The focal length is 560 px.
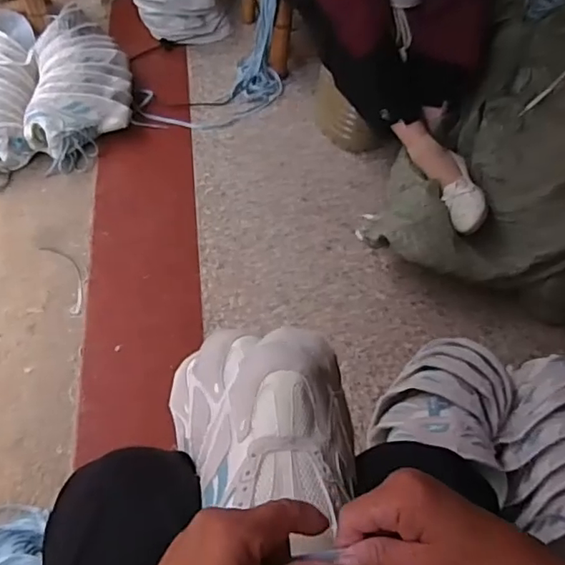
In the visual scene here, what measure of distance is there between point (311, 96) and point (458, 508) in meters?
1.271

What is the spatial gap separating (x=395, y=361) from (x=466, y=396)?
8.10 inches

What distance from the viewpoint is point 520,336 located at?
110.1cm

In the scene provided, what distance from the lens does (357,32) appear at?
1.029 meters

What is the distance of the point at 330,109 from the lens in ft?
4.403

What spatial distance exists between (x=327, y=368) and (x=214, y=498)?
14.9 centimetres

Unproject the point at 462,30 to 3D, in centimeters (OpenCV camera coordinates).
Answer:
(36.1, -50.8, 115.0)

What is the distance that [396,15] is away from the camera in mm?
1107

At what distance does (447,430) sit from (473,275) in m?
0.374

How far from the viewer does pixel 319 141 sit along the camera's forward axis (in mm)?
1354

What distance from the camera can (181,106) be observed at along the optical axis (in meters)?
1.373

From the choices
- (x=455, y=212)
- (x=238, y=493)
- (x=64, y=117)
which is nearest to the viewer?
(x=238, y=493)

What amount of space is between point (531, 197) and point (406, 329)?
1.082ft

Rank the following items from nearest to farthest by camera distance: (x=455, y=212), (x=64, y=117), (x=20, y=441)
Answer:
(x=20, y=441), (x=455, y=212), (x=64, y=117)

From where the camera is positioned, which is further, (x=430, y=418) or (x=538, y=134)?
(x=538, y=134)

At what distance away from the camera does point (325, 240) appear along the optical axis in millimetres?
1188

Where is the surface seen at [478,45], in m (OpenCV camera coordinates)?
(0.399, -0.485, 1.170)

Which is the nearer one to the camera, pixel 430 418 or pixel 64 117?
pixel 430 418

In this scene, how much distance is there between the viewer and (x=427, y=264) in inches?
40.80

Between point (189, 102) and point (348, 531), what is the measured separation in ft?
4.086

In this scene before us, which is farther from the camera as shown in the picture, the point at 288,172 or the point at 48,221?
the point at 288,172

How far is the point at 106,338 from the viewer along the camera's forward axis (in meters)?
1.001

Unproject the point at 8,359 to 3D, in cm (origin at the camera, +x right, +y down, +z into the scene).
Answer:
(-49.3, 13.8, 98.2)
